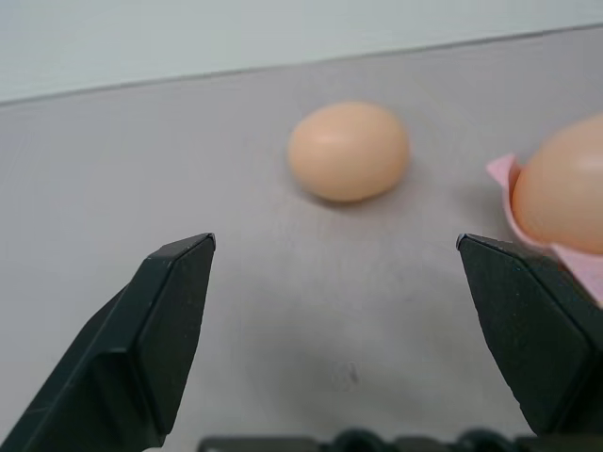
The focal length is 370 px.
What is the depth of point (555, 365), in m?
0.065
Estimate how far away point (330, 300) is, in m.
0.140
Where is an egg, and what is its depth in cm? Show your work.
Pixel: (349, 152)
Edge pixels: (287, 152), (409, 152)
Apparent span = 409 - 287 = 122 px
True span ≈ 5.2 cm
Depth = focal length · true span / apparent span = 370 · 5.2 / 122 = 15.8 cm
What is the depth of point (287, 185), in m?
0.170
